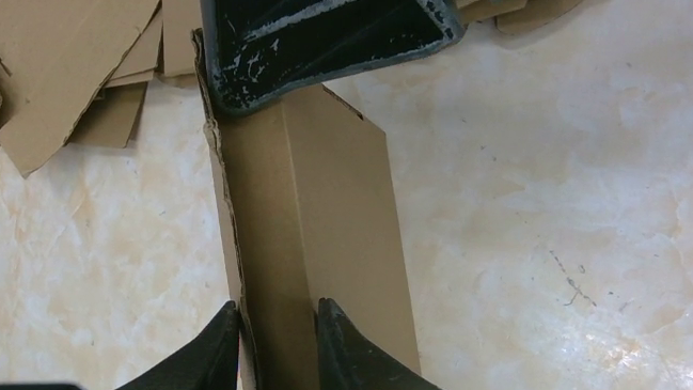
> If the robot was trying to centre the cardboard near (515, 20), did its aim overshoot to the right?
No
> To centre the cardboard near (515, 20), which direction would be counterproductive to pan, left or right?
Left
